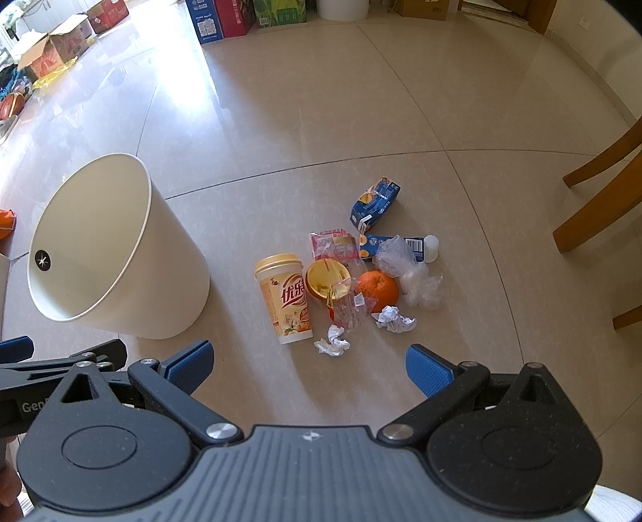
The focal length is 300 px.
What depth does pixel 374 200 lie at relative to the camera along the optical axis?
0.560 m

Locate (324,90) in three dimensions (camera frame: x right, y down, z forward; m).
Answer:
(0.032, -0.526, 0.748)

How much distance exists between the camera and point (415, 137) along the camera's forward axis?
66.9cm

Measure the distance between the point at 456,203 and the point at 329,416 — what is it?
500 mm

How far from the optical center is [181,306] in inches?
17.94

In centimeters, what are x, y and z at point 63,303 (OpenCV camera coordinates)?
(-37.5, 4.3, 33.4)

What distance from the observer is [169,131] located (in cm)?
72.5

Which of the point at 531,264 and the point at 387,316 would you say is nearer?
the point at 387,316

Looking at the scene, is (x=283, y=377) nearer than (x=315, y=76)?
Yes

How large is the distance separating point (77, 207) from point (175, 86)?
69.5 centimetres

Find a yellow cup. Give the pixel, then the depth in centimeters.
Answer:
(285, 297), 47.2 centimeters

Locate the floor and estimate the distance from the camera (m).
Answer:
(361, 100), 0.725 m

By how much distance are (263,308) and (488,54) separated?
136.9cm

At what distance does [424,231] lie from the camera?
22.63 inches

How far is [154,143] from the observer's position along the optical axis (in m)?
0.711

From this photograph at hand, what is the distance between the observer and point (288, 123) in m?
0.700

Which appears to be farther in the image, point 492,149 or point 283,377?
point 492,149

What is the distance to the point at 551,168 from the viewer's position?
0.643 meters

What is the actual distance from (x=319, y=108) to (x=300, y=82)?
146mm
